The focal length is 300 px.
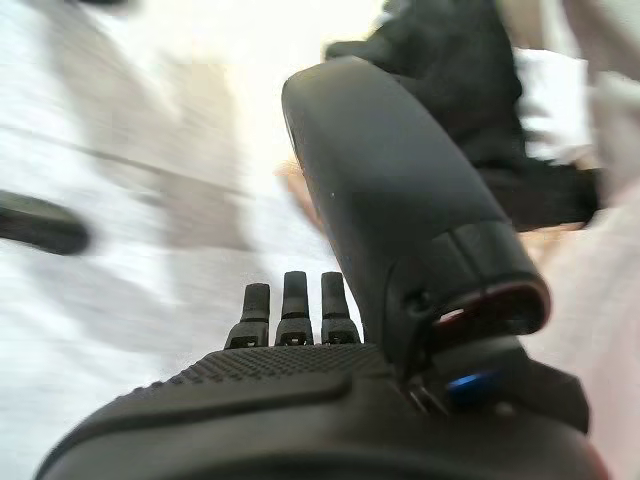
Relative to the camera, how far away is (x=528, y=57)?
15.74 inches

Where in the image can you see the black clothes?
[455,70]
